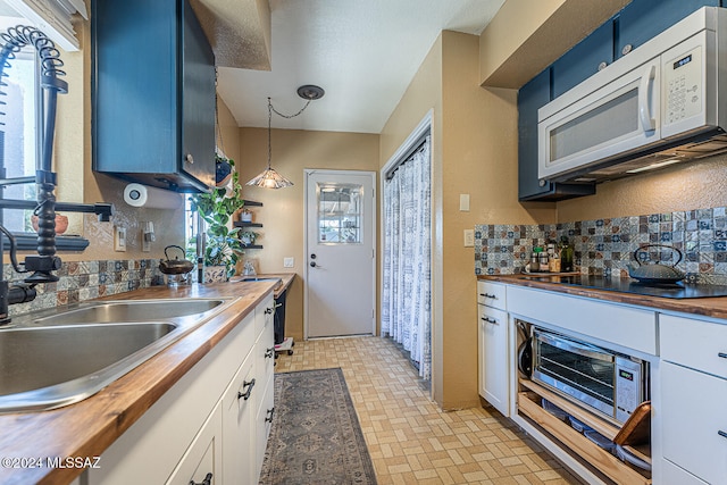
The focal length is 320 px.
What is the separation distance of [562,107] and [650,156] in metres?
0.54

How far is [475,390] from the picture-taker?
2.17 meters

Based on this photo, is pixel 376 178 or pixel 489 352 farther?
pixel 376 178

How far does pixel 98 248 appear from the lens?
133 cm

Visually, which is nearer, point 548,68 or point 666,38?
point 666,38

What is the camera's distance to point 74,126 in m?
1.25

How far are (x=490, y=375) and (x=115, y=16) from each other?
103 inches

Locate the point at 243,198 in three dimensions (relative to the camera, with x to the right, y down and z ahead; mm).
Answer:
(-1395, -516, 3768)

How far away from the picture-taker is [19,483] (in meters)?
0.30

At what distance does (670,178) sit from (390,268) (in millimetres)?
2431

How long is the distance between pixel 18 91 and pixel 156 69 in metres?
0.45

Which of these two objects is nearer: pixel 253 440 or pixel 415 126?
pixel 253 440

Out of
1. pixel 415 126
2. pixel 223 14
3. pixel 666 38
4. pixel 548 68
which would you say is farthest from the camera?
pixel 415 126

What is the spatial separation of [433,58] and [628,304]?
2.00 m

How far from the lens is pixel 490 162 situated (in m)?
2.24

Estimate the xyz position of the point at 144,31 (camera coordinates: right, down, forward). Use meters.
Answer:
(-0.90, -0.87, 1.33)

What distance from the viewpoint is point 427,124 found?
2430 millimetres

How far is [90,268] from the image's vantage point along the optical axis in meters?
1.26

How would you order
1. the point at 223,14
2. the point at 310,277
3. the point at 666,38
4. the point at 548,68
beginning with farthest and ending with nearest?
the point at 310,277
the point at 548,68
the point at 223,14
the point at 666,38

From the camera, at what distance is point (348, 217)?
13.3 feet

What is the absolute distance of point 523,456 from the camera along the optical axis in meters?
1.68

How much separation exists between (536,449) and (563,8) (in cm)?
223

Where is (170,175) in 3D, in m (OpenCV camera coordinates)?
(-0.85, -0.30, 1.43)
